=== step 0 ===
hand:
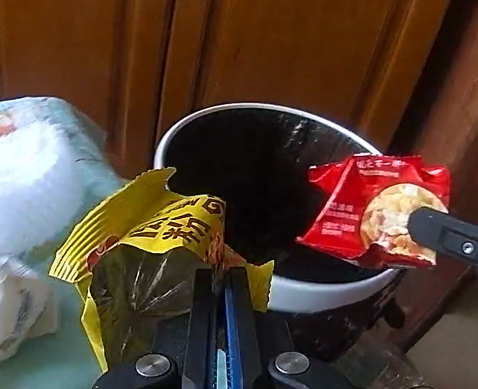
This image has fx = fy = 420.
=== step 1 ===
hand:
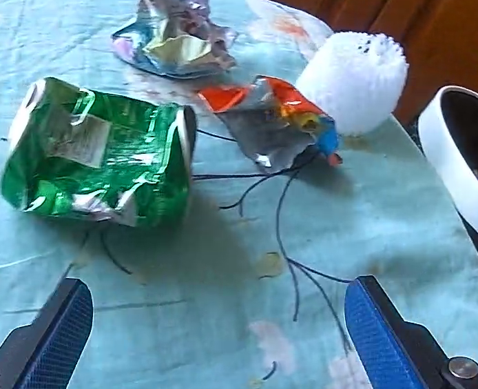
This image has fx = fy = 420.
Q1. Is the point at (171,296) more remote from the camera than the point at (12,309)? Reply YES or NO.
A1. YES

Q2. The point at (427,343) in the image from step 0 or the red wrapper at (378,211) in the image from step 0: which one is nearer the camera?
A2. red wrapper at (378,211) in the image from step 0

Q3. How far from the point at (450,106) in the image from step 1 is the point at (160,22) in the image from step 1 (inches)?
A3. 11.7

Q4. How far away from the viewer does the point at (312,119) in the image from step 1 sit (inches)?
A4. 8.3

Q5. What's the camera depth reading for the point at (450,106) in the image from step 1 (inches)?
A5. 15.0

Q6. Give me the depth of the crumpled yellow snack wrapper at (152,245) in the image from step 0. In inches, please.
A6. 4.4

